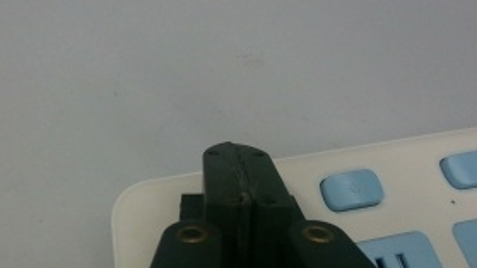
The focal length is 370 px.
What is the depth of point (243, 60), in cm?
17.9
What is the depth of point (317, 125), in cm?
16.2
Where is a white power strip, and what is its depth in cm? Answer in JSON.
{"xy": [423, 207], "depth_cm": 11.3}
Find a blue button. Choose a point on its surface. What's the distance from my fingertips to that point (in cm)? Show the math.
Where the fingertips would meet: pixel (228, 176), depth ≈ 11.2 cm
Blue button: pixel (353, 192), depth ≈ 11.3 cm
Forward = object depth - fingertip depth = 11.3 - 11.2 = 0.1 cm
Right of the fingertips ≈ 3.8 cm
Down from the fingertips ≈ 0.5 cm
Distance = √(forward² + right² + down²) = √(0.1² + 3.8² + 0.5²) = 3.8 cm
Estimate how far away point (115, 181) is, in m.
0.147
